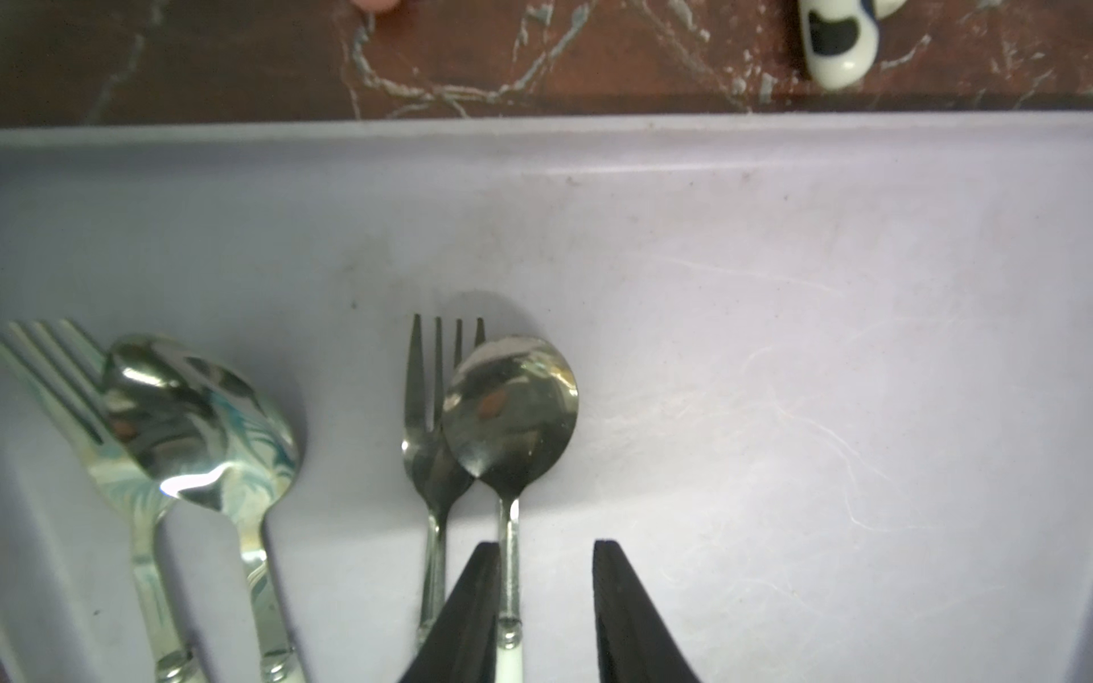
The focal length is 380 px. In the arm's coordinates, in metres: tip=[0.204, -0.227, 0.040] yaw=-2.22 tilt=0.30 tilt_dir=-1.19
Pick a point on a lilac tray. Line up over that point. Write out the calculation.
Lilac tray: pixel (769, 177)
Spot straight below the gripper: (533, 493)
Gap right in the image ≈ 0.068 m
Gap up in the image ≈ 0.087 m
Image right, in the arm's axes = (cos(yaw), sin(yaw)) = (cos(-2.22), sin(-2.22)) = (-0.605, -0.797)
Image up, in the arm's axes = (-sin(yaw), cos(yaw)) = (0.797, -0.605)
Move = gap right × image right + gap up × image up = 0.068 × (-0.605, -0.797) + 0.087 × (0.797, -0.605) = (0.028, -0.107) m
New position = tip + move = (0.204, -0.227) + (0.028, -0.107) = (0.232, -0.334) m
Length of the move = √(0.028² + (-0.107)²) = 0.111 m
Lined up before the move (within 0.02 m)? 0.111 ≥ 0.02, so no
